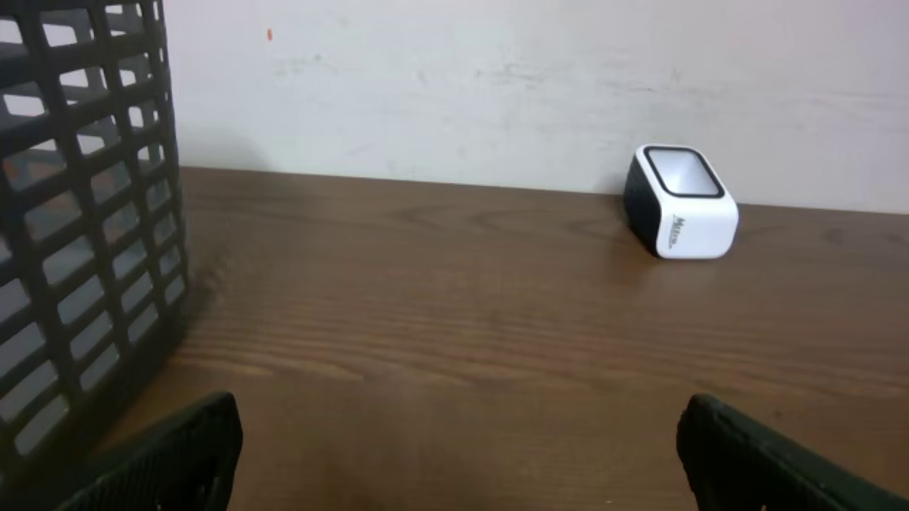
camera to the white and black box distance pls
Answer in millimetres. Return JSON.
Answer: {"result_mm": 461}
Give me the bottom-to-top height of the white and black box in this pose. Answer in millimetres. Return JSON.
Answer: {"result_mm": 86}
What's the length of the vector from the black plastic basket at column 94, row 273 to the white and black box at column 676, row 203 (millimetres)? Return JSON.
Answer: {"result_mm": 468}
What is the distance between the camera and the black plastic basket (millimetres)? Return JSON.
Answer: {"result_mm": 229}
